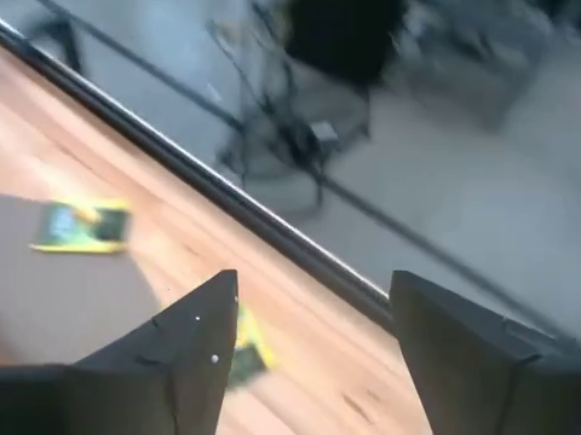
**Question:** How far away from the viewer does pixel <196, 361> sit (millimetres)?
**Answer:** 68 mm

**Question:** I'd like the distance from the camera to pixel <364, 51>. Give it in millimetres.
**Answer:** 2141 mm

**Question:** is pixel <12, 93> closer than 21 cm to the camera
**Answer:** Nope

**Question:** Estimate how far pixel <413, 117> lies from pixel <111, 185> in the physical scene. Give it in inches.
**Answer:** 83.3 in

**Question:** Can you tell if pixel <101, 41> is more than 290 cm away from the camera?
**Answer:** Nope

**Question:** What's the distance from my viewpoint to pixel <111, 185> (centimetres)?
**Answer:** 43.2 cm

